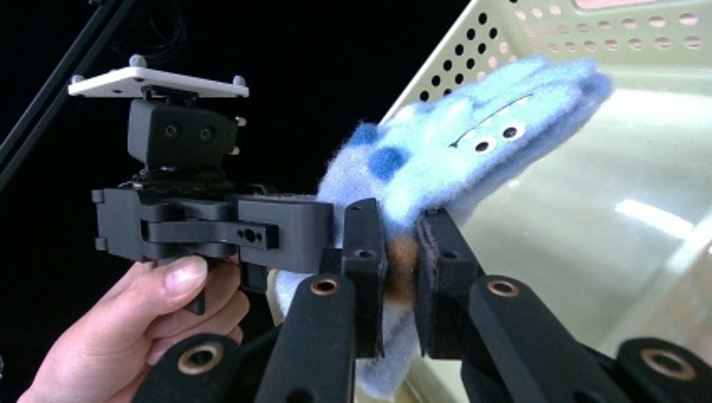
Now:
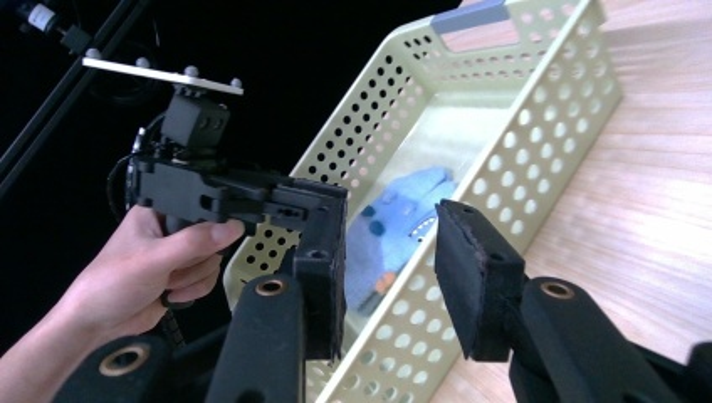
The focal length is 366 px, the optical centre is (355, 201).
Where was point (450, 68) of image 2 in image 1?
[572, 31]
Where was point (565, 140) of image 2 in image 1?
out of view
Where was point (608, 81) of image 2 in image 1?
out of view
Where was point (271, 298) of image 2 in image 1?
on the gripper
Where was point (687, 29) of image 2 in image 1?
out of view
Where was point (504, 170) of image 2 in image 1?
out of view
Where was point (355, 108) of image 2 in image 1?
[434, 81]
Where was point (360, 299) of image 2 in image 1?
hidden
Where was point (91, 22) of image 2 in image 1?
out of view
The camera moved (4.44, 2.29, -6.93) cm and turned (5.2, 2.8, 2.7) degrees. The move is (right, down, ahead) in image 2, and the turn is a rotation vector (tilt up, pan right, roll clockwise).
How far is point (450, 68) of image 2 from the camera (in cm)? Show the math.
Same point in image 1: (572, 31)
Lens distortion: small
Corrected for the turn = (572, 31) rotated by (-5.2, -2.8, -2.7) degrees = (534, 65)
Shift in x = 534 − 450 = 84 px
Pixels from centre = 534 − 355 = 179 px
Depth = (focal length × move right − pixels from centre × move ahead) / shift = (366 × 4.44 − 179 × (-6.93)) / 84 = (1625.04 − (-1240.47)) / 84 = 2865.51 / 84 = 34.1 cm
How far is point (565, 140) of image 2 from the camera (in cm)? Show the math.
Same point in image 1: out of view, so can't triangulate
Depth by eye ≈ 21.6 cm
